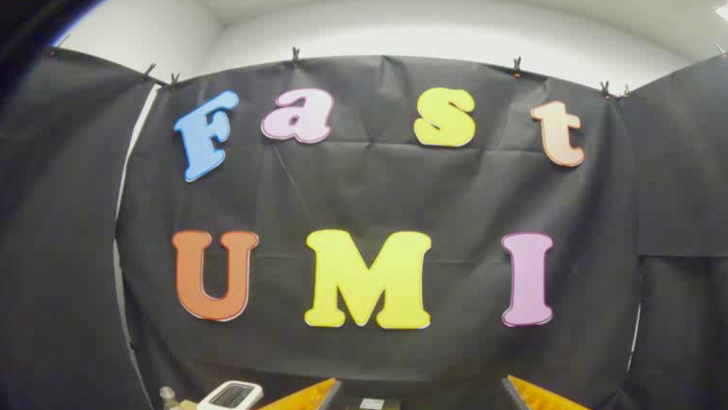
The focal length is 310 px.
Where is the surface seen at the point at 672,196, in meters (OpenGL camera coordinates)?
(0.941, 0.104, -0.602)

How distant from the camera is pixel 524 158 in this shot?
2.840ft

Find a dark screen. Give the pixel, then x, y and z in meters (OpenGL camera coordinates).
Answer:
[230, 399], at (-0.394, -0.543, -0.595)

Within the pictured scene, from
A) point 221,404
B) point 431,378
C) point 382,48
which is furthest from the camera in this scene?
point 382,48

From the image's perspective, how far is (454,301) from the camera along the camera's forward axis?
2.539 ft

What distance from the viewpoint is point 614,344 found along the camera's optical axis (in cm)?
61.6

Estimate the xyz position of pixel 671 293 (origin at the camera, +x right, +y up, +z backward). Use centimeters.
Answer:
(89.6, -24.5, -52.5)

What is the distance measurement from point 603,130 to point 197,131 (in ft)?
4.852

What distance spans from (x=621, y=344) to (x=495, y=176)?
29.59 inches

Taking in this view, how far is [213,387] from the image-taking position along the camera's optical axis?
0.744 meters

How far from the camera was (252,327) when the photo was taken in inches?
31.91

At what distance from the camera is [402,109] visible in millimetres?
963

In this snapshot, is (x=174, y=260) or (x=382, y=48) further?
(x=382, y=48)

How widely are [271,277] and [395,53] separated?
0.989 meters

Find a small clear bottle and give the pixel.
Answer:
(168, 404)

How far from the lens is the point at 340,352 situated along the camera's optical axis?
76.9 cm

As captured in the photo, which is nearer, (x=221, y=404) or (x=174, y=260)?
(x=221, y=404)

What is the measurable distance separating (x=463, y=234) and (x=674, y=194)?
2.413 feet

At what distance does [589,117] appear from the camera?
0.884 meters
